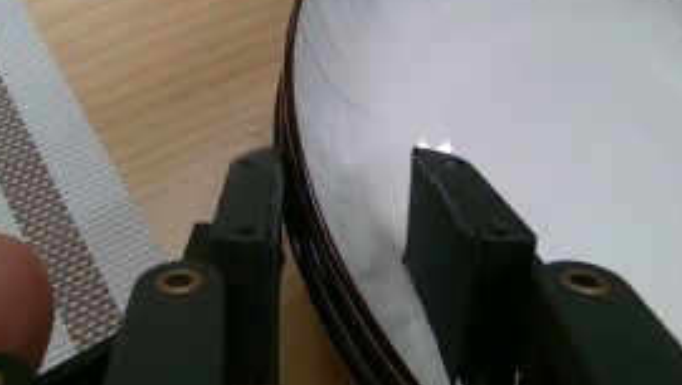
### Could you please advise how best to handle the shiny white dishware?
Grip the rim gently and keep it level.

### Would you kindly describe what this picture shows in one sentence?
A black two-fingered gripper is open around the dark rim of what looks like a stack of white plates on a wooden table, with a woven mat and a fingertip at the left.

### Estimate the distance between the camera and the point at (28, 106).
5.4 in

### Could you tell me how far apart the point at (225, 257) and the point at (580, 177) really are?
5.2 in

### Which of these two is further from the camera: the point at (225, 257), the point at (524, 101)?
The point at (524, 101)

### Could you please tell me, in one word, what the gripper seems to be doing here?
Grasping

